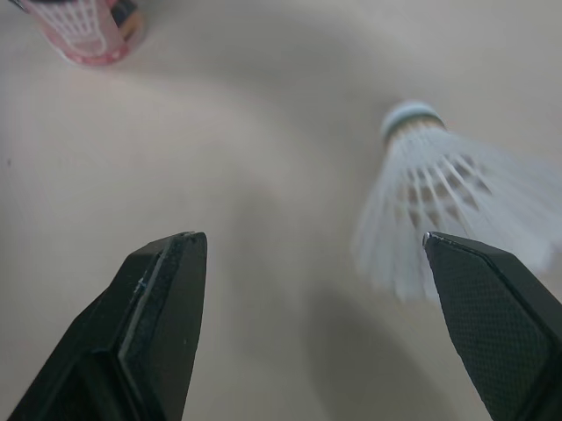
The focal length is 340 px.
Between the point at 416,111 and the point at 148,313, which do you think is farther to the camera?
the point at 416,111

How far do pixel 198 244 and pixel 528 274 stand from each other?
76 millimetres

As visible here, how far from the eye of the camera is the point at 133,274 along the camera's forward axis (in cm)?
6.8

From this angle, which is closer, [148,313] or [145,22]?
[148,313]

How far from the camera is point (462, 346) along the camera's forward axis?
3.12 inches

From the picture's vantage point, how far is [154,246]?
0.260 ft

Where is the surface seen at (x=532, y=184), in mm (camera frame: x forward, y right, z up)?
(133, 99, 11)

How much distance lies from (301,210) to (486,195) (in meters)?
0.074

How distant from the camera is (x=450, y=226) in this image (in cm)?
13.1

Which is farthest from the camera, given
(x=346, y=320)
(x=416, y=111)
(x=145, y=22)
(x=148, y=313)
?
(x=145, y=22)

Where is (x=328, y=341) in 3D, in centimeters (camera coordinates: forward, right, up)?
(11.2, 1.6, -4.2)

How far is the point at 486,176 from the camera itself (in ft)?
0.454

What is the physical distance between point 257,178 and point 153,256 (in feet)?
0.273

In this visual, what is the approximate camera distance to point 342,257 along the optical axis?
12.8 centimetres

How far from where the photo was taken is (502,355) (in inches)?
2.60

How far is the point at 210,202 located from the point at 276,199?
0.028 metres

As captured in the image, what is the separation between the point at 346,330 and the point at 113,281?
76mm

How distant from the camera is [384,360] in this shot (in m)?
0.102

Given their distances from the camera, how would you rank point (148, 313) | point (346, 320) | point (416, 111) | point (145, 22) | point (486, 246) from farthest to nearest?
1. point (145, 22)
2. point (416, 111)
3. point (346, 320)
4. point (486, 246)
5. point (148, 313)

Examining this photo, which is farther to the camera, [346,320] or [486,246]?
[346,320]

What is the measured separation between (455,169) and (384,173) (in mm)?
29

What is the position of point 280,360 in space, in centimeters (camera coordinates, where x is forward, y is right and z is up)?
(10.7, 0.0, -4.7)

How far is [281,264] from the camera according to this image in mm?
129
